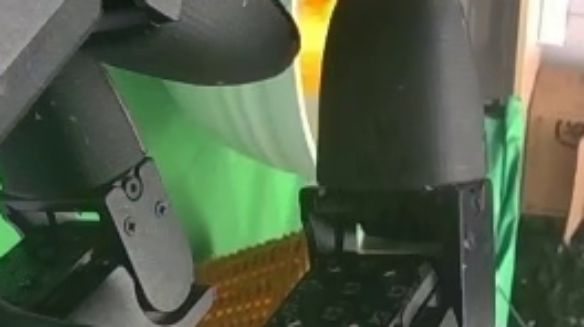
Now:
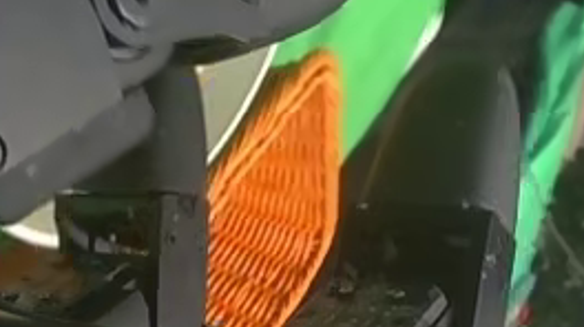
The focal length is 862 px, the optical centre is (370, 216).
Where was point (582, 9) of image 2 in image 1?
[504, 119]
